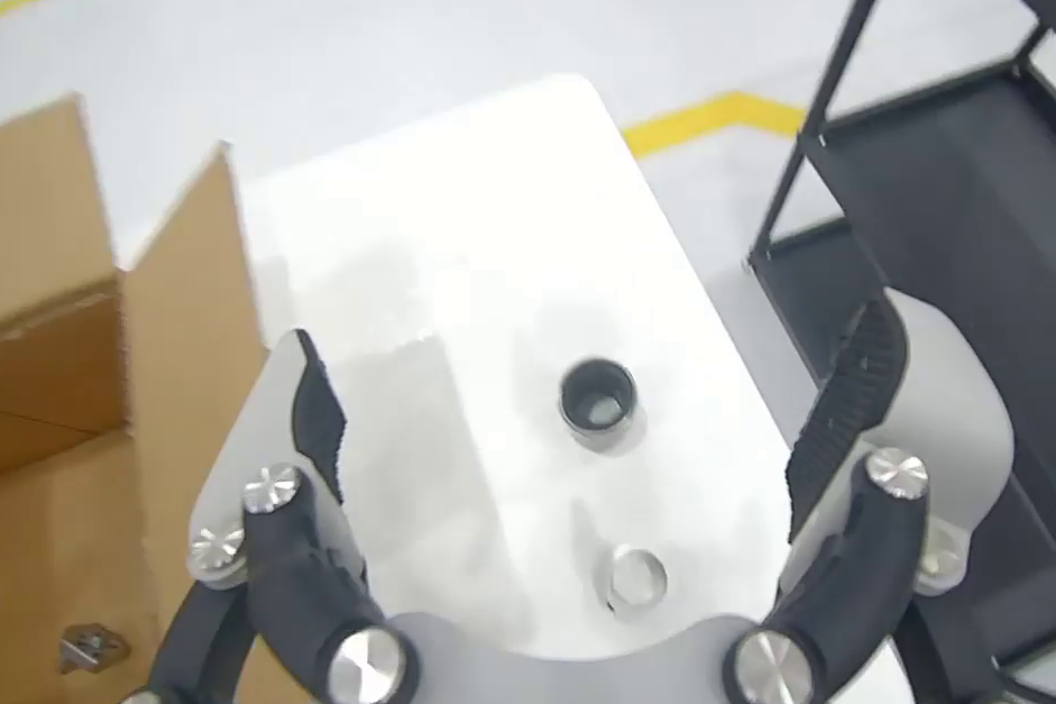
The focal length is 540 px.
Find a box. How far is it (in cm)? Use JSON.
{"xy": [67, 396], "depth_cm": 34.0}
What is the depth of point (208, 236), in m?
0.229
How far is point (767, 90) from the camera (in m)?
1.275
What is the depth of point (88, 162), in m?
0.280
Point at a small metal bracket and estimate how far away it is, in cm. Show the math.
Position in the image: (92, 647)
Opposite edges: (60, 649), (128, 645)
Span in the image = √((128 - 60)² + (649 - 645)²) = 68 px
True span ≈ 4.3 cm
Distance = focal length × true span / span in the image = 540 × 4.3 / 68 = 34.1 cm
